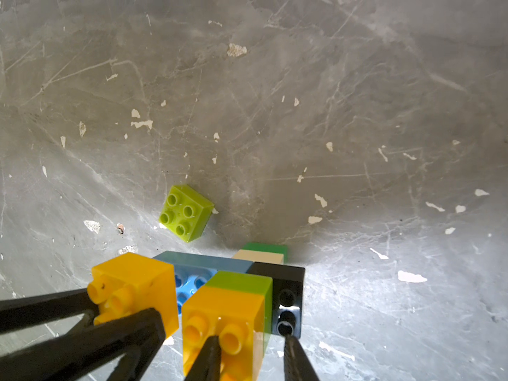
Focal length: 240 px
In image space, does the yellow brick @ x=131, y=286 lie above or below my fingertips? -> Above
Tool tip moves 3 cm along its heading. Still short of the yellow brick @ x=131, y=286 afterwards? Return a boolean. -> False
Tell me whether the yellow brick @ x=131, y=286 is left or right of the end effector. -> Left
